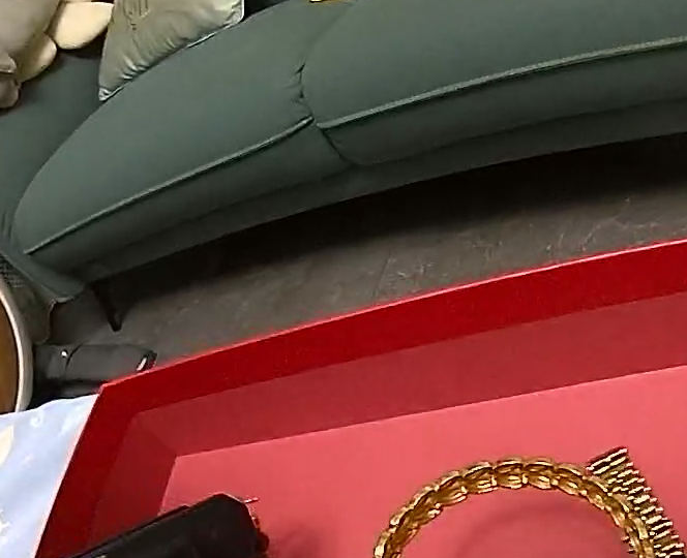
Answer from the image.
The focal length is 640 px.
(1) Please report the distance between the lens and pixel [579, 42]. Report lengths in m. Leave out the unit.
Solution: 0.589
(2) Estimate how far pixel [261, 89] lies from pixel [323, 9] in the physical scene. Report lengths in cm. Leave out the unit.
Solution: 21.0
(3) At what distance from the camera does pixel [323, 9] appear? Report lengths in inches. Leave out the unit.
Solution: 36.3
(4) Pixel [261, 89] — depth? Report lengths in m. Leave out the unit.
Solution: 0.809
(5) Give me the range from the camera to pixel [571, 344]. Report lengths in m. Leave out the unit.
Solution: 0.178
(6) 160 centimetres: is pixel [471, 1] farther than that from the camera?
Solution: no
